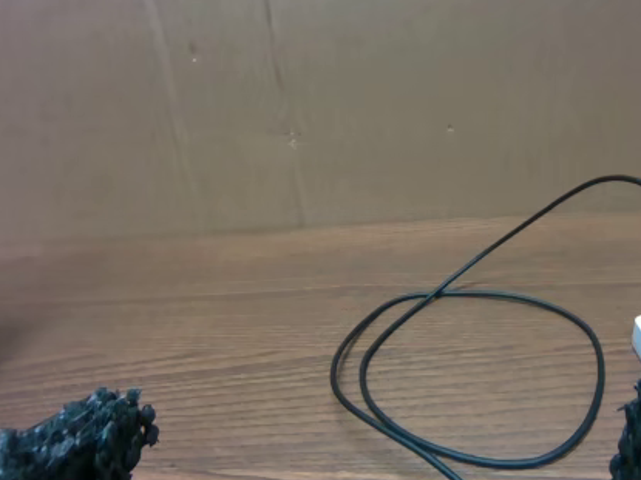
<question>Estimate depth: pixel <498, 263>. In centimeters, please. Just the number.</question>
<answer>50.4</answer>
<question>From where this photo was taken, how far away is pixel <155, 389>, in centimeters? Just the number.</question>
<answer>42.4</answer>
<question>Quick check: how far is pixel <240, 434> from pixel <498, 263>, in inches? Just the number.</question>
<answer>11.9</answer>
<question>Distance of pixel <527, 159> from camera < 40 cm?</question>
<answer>no</answer>
